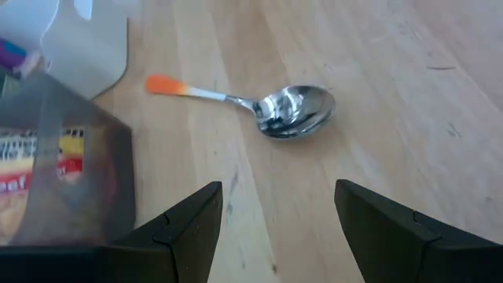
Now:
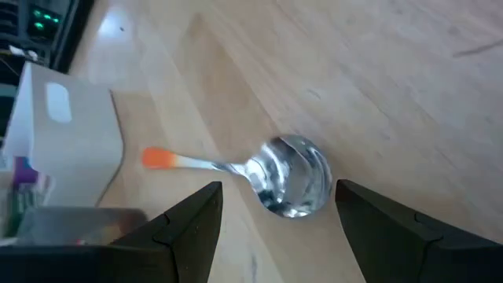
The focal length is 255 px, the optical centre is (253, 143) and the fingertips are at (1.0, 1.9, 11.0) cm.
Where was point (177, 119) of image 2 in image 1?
[196, 57]
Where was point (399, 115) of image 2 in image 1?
[384, 93]
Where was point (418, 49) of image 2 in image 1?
[407, 58]
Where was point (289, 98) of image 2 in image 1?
[307, 64]
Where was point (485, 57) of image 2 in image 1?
[445, 75]
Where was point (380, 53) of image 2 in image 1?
[383, 53]
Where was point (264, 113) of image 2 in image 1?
[282, 70]
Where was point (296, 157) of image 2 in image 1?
[311, 93]
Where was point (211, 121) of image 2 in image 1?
[230, 65]
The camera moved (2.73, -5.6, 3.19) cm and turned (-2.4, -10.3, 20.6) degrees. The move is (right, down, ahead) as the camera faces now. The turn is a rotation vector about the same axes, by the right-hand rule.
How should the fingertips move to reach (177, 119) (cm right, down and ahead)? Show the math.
Same point in image 1: (196, 57)
Lens distortion: small
With the camera's turn undone = (196, 57) rotated by (2.4, 10.3, -20.6) degrees = (214, 65)
Parallax in y = 65 - 119 = -54 px
Pixels from centre = 65 - 143 = -78 px
Depth = (focal length · move down - pixels from centre · move ahead) / parallax = (255 · (-5.6) - (-78) · 3.19) / (-54) = (-1428 - (-248.82)) / (-54) = -1179.18 / (-54) = 21.8 cm
Right of the camera = (x - centre x) · depth / focal length = (177 - 253) · 21.8 / 255 = -6.5 cm
Down from the camera = (y - centre y) · depth / focal length = (119 - 143) · 21.8 / 255 = -2.1 cm
Offset = (right, down, depth) - fingertips = (-6.5, -2.1, 21.8) - (1.0, 1.9, 11.0) = (-7.5, -4.0, 10.8) cm
Would closing now pinch that exact spot? no
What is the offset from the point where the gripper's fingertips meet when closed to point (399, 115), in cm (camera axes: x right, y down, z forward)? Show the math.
Same point in image 1: (384, 93)
Lens distortion: small
With the camera's turn undone = (384, 93) rotated by (2.4, 10.3, -20.6) degrees = (417, 18)
Parallax in y = 18 - 115 = -97 px
Pixels from centre = 18 - 143 = -125 px
Depth = (focal length · move down - pixels from centre · move ahead) / parallax = (255 · (-5.6) - (-125) · 3.19) / (-97) = (-1428 - (-398.75)) / (-97) = -1029.25 / (-97) = 10.6 cm
Right of the camera = (x - centre x) · depth / focal length = (399 - 253) · 10.6 / 255 = 6.1 cm
Down from the camera = (y - centre y) · depth / focal length = (115 - 143) · 10.6 / 255 = -1.2 cm
Offset = (right, down, depth) - fingertips = (6.1, -1.2, 10.6) - (1.0, 1.9, 11.0) = (5.1, -3.1, -0.4) cm
Would closing now pinch that exact spot? no
